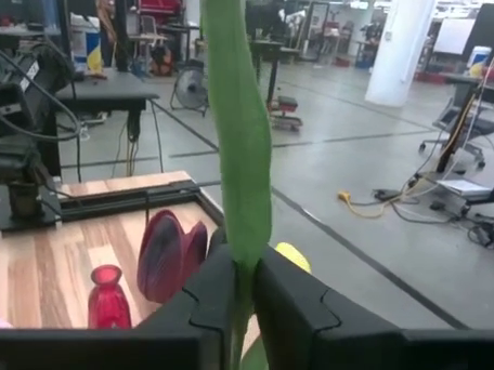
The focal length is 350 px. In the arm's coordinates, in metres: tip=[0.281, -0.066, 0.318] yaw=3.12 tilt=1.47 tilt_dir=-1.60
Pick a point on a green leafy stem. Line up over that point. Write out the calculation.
Green leafy stem: at (238, 251)
Going straight down, the gripper lands at: (242, 256)
Error right in the picture ≈ -0.003 m
Error up in the picture ≈ -0.009 m
Picture right, in the arm's axes = (cos(yaw), sin(yaw)) = (cos(3.12), sin(3.12)) = (-1.000, 0.022)
Picture up, in the arm's axes = (-sin(yaw), cos(yaw)) = (-0.022, -1.000)
Move = error right × picture right + error up × picture up = -0.003 × (-1.000, 0.022) + (-0.009) × (-0.022, -1.000) = (0.003, 0.009) m
Goal = tip + move = (0.281, -0.066) + (0.003, 0.009) = (0.284, -0.057) m
Distance to move = √(0.003² + 0.009²) = 0.009 m
Lined up to begin with (within 0.02 m)? 0.009 < 0.02, so yes
